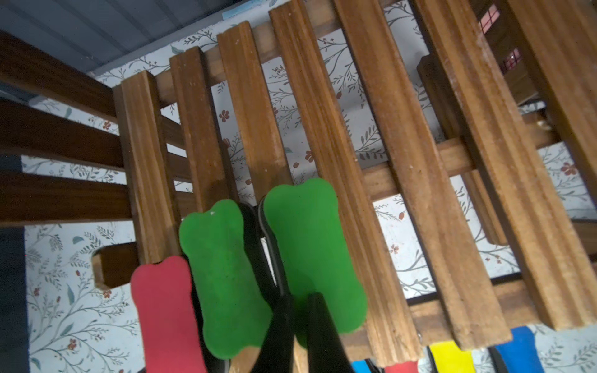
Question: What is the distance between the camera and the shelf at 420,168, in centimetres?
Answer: Around 11 cm.

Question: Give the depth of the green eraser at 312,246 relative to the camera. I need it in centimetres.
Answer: It's roughly 10 cm from the lens.

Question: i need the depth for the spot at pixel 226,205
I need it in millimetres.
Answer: Roughly 110 mm from the viewpoint.

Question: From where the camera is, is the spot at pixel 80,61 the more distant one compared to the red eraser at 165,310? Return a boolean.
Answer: True

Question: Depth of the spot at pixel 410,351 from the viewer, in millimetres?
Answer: The depth is 104 mm.

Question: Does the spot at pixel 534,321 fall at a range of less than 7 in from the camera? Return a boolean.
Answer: True

